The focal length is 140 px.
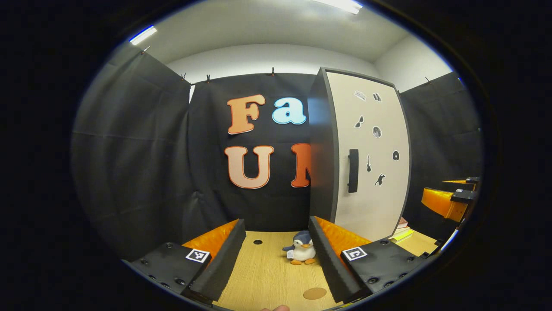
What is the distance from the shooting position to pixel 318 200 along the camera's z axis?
23.09 inches

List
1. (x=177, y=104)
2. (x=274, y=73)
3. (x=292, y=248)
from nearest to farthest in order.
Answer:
(x=292, y=248), (x=177, y=104), (x=274, y=73)

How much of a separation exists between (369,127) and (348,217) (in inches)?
14.10

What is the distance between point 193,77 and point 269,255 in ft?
5.300

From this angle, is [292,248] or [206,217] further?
[206,217]

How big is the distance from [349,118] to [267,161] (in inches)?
23.43

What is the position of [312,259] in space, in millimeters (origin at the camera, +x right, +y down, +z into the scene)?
(169, 580, 505)

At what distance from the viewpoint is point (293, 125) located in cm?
90.4

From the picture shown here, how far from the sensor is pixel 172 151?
68.3 centimetres

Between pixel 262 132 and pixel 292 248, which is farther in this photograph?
pixel 262 132

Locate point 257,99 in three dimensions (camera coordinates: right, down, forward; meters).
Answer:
(-0.149, -0.468, 0.894)

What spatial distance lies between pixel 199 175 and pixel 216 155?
0.198 meters

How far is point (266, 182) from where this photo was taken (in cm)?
87.8

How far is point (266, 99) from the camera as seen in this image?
2.959 feet

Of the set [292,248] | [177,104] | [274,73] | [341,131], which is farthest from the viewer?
[274,73]

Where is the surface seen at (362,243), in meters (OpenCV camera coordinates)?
(0.067, 0.077, 0.075)

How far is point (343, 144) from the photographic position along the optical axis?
401 mm

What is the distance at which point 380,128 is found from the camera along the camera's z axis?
15.41 inches

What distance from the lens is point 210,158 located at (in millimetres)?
880

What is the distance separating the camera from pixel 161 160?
58.2cm

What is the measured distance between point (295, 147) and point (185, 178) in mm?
756

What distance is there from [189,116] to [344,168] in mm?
1036
